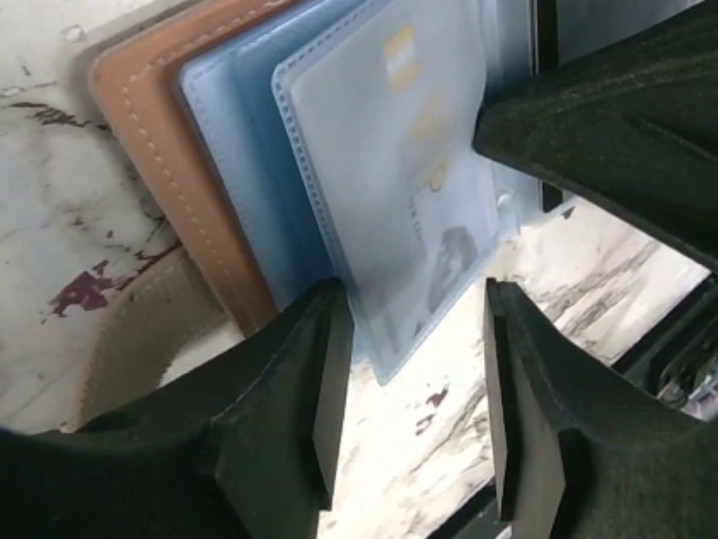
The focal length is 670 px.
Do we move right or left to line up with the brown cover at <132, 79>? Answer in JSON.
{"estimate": "left"}

